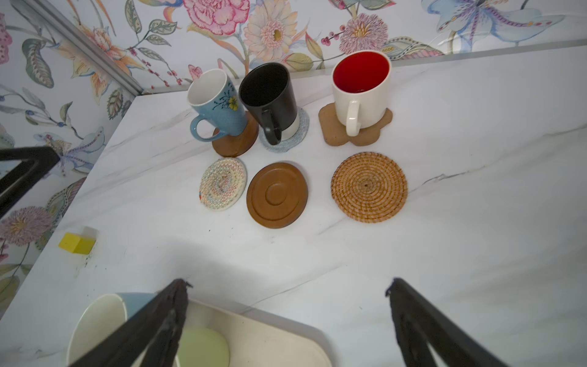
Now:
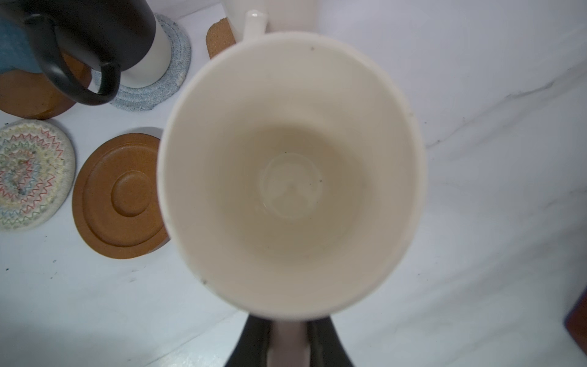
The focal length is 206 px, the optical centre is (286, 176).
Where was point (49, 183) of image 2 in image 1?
[235, 187]
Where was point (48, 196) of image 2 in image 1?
[234, 193]
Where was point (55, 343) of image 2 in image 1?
[229, 273]
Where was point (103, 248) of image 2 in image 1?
[261, 220]
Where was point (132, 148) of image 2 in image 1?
[278, 170]
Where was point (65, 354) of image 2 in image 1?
[233, 280]
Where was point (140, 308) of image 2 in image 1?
[275, 259]
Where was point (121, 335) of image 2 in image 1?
[264, 273]
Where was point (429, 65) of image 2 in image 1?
[470, 118]
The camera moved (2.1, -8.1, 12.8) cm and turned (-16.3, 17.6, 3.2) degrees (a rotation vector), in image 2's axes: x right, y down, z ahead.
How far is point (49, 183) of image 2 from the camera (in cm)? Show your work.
In image 1: (235, 187)
Lens distortion: small
Without the rotation = (235, 187) rotated by (16.3, -17.6, -3.2) degrees = (156, 130)
Disparity in x = 156 - 49 = 107 px
Pixels from centre = 156 - 286 = -130 px
Depth = (focal length · move right - pixels from centre · move ahead) / disparity = (206 · 2.1 - (-130) · 12.8) / 107 = (432.6 - (-1664)) / 107 = 2096.6 / 107 = 19.6 cm
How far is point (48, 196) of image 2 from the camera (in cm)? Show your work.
In image 1: (234, 193)
Lens distortion: small
Without the rotation = (234, 193) rotated by (16.3, -17.6, -3.2) degrees = (156, 137)
Disparity in x = 156 - 48 = 108 px
Pixels from centre = 156 - 286 = -130 px
Depth = (focal length · move right - pixels from centre · move ahead) / disparity = (206 · 2.1 - (-130) · 12.8) / 108 = (432.6 - (-1664)) / 108 = 2096.6 / 108 = 19.4 cm
